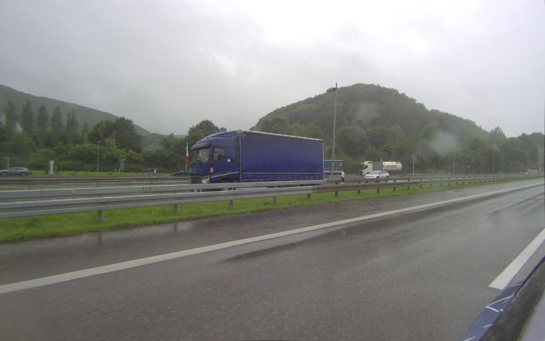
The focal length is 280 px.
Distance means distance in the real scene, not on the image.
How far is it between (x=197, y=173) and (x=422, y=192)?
14.6m

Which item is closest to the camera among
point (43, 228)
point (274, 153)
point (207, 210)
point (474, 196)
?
point (43, 228)

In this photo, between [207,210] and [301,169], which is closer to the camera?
[207,210]

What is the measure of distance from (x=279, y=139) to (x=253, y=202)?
9790 millimetres

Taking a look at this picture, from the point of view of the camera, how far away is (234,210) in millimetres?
9259

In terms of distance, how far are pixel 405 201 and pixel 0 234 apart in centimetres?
1352

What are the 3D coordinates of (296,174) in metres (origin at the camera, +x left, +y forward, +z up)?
(-2.04, 20.67, -0.54)

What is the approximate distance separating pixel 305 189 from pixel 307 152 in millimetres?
10063

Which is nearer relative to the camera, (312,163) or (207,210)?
(207,210)

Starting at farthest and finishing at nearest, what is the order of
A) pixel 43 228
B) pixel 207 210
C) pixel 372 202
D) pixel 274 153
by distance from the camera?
1. pixel 274 153
2. pixel 372 202
3. pixel 207 210
4. pixel 43 228

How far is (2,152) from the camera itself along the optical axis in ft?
256

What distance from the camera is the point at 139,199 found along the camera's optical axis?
7.52 m

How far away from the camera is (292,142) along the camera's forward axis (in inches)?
804

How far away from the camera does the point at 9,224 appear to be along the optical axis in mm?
7345

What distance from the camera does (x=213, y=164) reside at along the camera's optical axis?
1639cm

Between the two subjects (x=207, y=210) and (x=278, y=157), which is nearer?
(x=207, y=210)

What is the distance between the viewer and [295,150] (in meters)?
20.7

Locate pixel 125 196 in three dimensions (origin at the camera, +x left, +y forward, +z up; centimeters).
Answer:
(370, 729, -72)

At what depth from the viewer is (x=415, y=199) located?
44.5ft

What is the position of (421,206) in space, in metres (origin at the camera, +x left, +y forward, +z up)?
(-6.00, 11.06, -1.48)

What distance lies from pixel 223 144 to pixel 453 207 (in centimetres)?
1183

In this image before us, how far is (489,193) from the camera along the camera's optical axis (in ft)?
57.6

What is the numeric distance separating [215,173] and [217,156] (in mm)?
1011
